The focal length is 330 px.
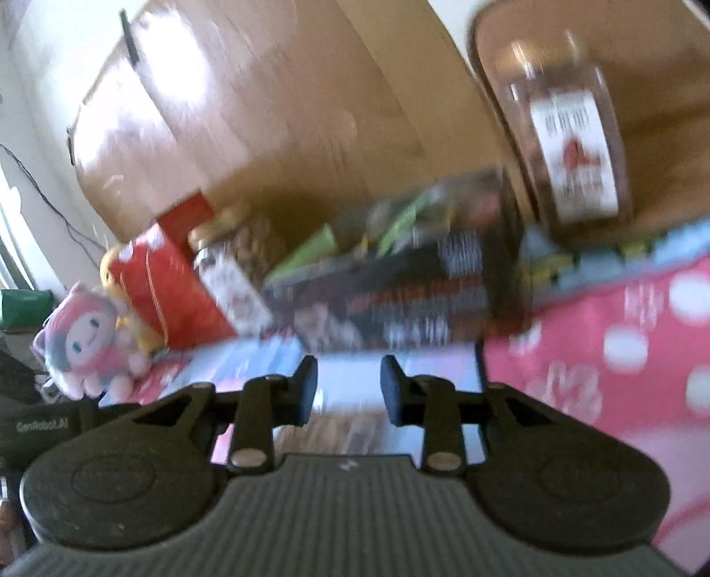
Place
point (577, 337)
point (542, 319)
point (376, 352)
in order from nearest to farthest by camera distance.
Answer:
point (577, 337) < point (542, 319) < point (376, 352)

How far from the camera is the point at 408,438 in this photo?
0.167 metres

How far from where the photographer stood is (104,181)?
1.738 ft

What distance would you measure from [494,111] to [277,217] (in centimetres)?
32.4

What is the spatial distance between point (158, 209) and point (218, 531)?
618 millimetres

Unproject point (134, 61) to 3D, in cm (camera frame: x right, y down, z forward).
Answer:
(-34.8, -36.8, 36.1)

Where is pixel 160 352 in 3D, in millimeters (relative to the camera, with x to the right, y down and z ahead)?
(-350, 127, 541)

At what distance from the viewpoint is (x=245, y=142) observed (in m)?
0.407

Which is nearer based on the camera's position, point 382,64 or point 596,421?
point 596,421

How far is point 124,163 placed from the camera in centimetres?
48.9

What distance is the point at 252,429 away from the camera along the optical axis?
0.065 meters

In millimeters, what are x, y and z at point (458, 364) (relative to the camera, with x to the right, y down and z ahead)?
(71, 51, 199)

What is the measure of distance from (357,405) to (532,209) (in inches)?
10.65

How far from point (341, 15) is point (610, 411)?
0.417 metres

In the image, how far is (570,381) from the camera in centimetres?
13.9

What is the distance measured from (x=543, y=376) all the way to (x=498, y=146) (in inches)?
10.76

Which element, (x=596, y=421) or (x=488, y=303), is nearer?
(x=596, y=421)

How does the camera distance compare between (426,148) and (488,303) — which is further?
(426,148)

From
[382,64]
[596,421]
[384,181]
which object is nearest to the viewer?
[596,421]

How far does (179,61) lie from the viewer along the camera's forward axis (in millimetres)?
350

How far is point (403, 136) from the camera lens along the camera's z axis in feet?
1.145

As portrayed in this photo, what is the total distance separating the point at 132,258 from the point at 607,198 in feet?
1.850

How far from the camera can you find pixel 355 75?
1.046 ft
